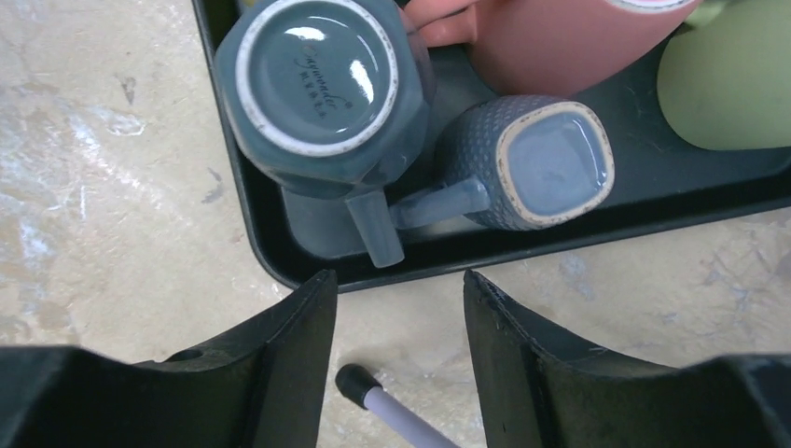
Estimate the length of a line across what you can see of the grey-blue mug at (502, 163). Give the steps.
True size ≈ 5.5 cm
Edge pixels: (502, 97), (502, 229)
Apparent size = 229 - 97 = 132 px
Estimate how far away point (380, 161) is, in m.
0.129
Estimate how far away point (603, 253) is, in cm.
24.7
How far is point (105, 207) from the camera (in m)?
0.230
